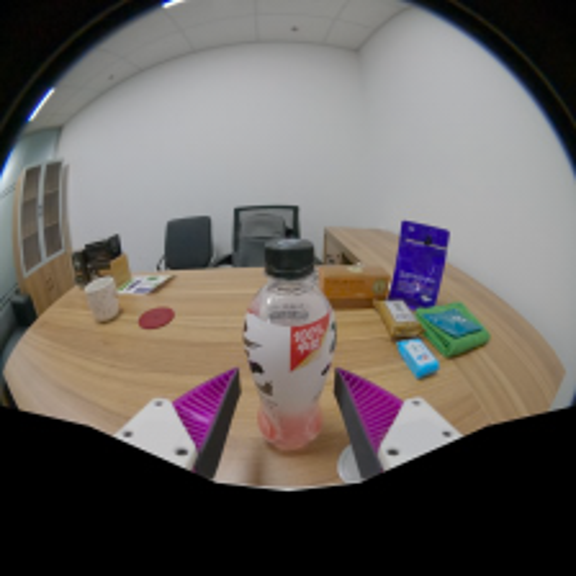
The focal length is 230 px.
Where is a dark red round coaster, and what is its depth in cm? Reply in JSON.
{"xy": [158, 317], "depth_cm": 43.4}
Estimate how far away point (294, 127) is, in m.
1.430
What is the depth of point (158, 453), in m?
0.052
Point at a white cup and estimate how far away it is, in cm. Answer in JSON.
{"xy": [101, 294], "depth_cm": 37.2}
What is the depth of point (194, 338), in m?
0.383
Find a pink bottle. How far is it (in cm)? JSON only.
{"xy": [291, 327], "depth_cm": 12.8}
